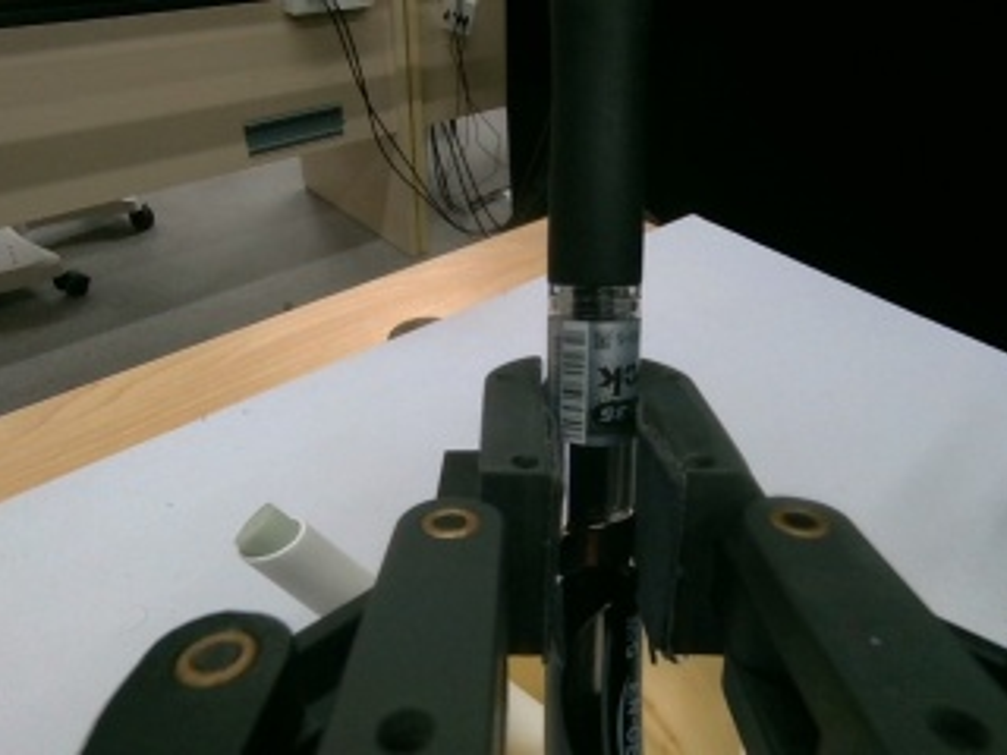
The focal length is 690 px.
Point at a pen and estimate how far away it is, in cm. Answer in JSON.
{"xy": [596, 180], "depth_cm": 8.1}
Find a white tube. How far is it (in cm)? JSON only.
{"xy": [284, 548], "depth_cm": 12.9}
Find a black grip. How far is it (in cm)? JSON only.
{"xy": [596, 133], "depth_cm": 8.0}
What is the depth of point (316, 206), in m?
1.966
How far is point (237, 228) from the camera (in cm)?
183.6
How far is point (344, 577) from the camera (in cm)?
13.5
